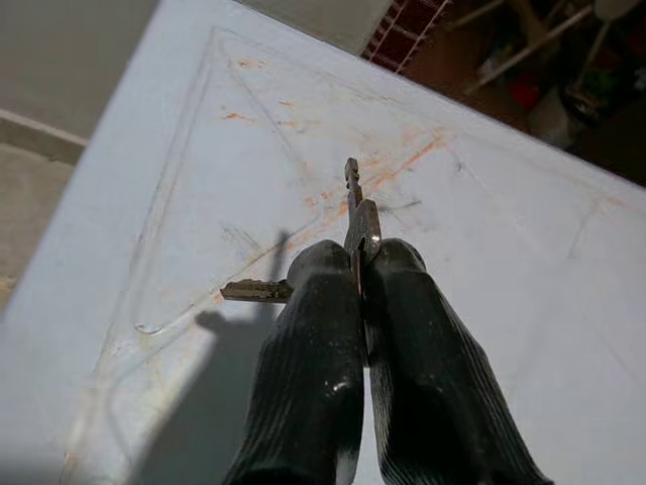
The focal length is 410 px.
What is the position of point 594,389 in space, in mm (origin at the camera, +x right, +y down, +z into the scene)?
(133, 75, 199)

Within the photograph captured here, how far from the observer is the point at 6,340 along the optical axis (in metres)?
0.11

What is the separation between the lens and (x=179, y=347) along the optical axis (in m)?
0.12

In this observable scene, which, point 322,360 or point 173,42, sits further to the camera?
point 173,42

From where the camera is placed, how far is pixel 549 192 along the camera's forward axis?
272 mm

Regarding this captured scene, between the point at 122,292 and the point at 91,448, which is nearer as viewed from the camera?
the point at 91,448

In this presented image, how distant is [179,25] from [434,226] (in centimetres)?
15.9

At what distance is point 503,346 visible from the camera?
184 mm

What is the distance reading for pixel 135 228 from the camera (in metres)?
0.14

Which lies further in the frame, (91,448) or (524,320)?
(524,320)

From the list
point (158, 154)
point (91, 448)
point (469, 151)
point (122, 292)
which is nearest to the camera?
point (91, 448)

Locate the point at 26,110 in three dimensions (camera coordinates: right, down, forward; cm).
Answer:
(-59.8, -25.3, 81.2)

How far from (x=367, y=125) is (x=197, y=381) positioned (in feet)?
0.51

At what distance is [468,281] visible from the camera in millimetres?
195

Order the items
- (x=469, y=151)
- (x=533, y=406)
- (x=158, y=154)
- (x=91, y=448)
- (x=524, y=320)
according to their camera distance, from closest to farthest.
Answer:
(x=91, y=448)
(x=158, y=154)
(x=533, y=406)
(x=524, y=320)
(x=469, y=151)

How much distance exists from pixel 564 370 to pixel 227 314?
0.540 feet

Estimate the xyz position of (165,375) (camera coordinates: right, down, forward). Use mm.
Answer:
(-47, 41, 118)

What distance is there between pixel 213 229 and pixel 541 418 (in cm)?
15.9

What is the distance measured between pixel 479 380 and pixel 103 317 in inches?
4.15

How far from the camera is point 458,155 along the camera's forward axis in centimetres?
24.5

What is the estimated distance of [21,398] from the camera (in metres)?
0.10

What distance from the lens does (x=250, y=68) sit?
0.665 ft
